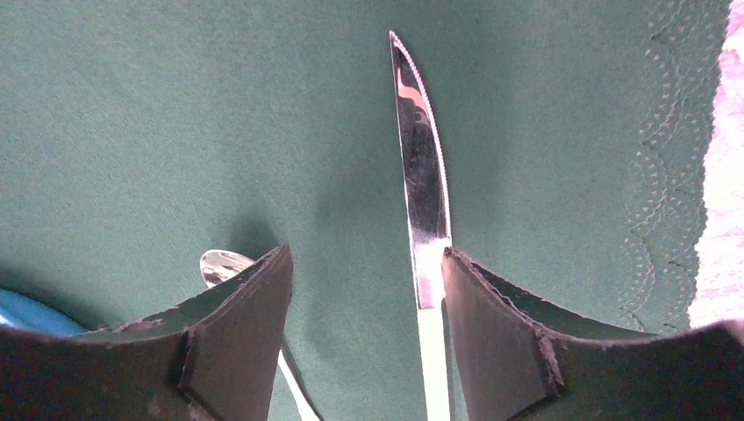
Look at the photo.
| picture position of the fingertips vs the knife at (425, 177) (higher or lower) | lower |
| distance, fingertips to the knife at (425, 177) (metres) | 0.040 |
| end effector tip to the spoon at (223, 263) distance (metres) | 0.062 |
